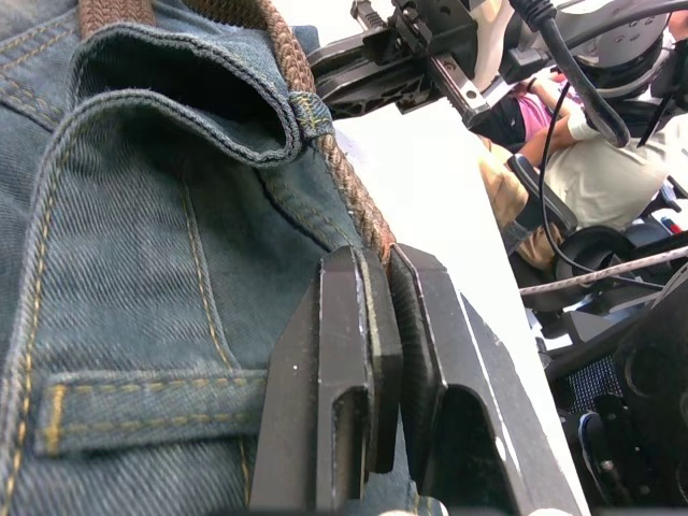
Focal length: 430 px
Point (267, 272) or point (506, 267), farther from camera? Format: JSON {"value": "point (506, 267)"}
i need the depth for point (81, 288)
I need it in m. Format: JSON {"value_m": 0.077}
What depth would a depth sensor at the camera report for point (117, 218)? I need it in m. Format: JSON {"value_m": 0.092}
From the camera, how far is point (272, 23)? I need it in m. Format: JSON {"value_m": 0.133}
